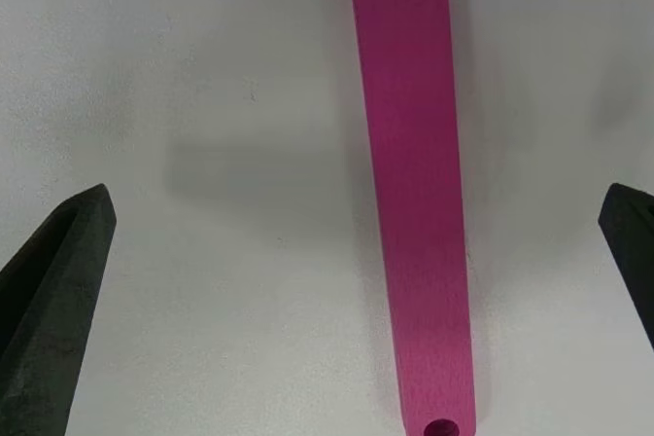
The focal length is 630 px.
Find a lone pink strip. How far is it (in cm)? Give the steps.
Pixel: (415, 180)
Edge pixels: (374, 181), (460, 174)
Apparent size = √((460 - 374)² + (181 - 174)²) = 86 px
Real size ≈ 1.8 cm
Depth = focal length × real size / apparent size = 630 × 1.8 / 86 = 13.2 cm
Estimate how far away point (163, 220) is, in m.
0.141
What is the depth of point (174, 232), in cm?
14.2
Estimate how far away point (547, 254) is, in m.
0.145
